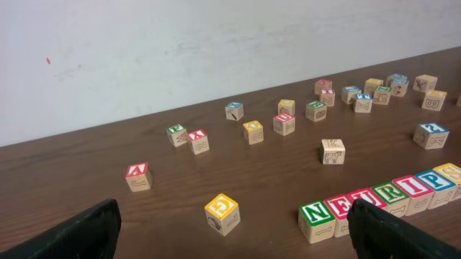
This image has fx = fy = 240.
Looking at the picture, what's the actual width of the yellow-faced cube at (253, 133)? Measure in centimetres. roughly 3.6 cm
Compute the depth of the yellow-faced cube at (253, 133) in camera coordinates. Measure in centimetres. roughly 42.3 cm
